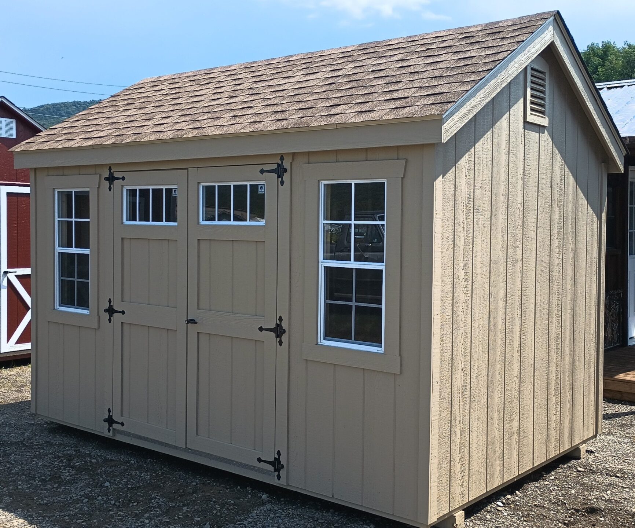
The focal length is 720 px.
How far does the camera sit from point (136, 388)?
5609mm

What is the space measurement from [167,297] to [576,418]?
3240mm

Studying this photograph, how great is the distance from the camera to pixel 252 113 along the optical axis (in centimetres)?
498

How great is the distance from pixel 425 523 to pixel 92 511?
2.09m

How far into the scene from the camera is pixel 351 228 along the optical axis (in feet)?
14.1

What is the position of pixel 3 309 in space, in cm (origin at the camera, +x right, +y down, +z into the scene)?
(-390, 56, 890)

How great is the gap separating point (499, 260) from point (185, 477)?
2.68 meters

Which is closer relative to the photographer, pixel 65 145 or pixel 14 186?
pixel 65 145

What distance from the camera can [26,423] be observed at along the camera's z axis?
6.68m

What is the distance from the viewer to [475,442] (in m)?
4.33

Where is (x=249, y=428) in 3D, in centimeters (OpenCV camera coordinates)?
(-46, 112, 489)

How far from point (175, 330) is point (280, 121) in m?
1.79

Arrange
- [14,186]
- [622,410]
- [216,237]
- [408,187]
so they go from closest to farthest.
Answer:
[408,187] → [216,237] → [622,410] → [14,186]

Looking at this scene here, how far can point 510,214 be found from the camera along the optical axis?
4.59 metres

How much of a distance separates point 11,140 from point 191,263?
18.5 ft

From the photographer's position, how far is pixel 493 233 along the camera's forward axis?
14.6 feet

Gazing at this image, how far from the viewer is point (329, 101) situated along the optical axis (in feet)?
15.2

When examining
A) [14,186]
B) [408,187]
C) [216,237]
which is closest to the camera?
[408,187]

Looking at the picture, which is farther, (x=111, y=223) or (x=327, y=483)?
(x=111, y=223)

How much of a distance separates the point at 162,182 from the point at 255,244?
40.5 inches

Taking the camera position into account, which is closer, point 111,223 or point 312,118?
point 312,118

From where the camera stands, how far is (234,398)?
498 centimetres

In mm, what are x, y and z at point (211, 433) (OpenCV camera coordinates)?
(-757, 1210, 5137)
